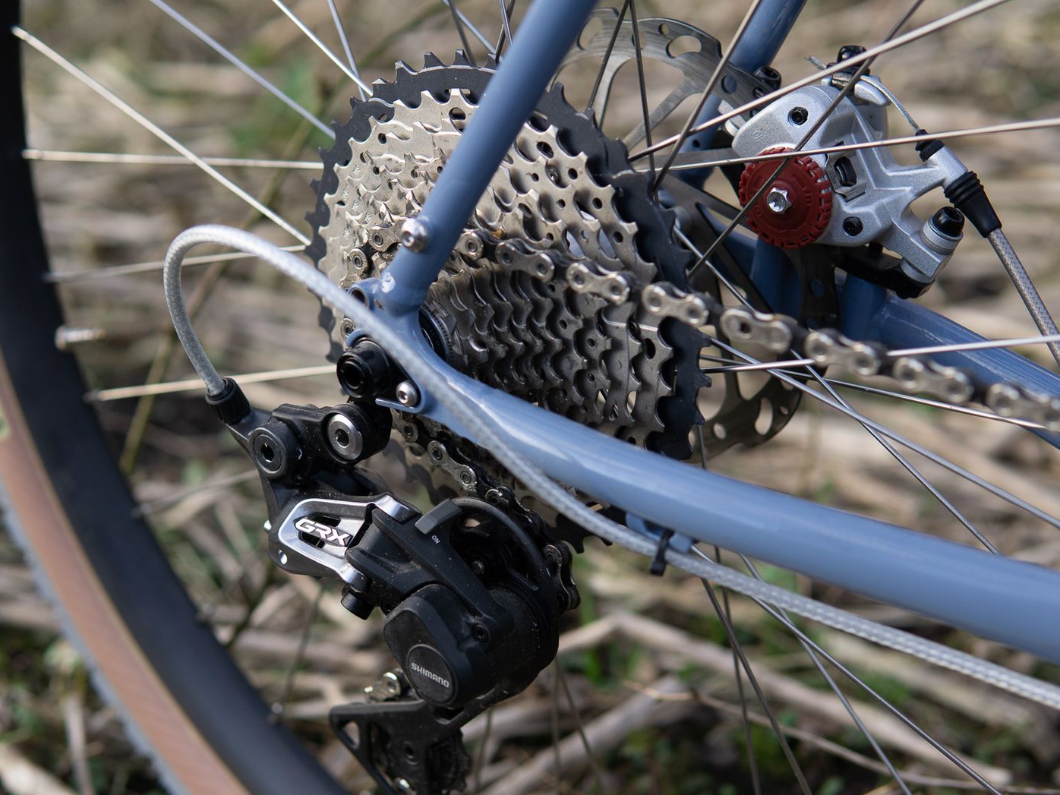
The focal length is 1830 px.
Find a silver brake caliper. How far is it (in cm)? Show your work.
Location: (861, 171)
Edge pixels: (784, 97), (948, 256)
Apparent span = √((948 - 784)² + (256 - 97)²) = 228 px
Real span ≈ 7.6 cm
Depth = focal length · real span / apparent span = 1830 · 7.6 / 228 = 61.0 cm
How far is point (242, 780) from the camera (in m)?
0.79
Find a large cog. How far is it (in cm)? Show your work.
Location: (531, 210)
Edge pixels: (353, 107), (697, 413)
Apparent span = √((697 - 353)² + (413 - 107)²) = 460 px
Real span ≈ 15.6 cm
Depth = focal length · real span / apparent span = 1830 · 15.6 / 460 = 62.1 cm
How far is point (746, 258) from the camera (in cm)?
67.3
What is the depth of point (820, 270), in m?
0.65
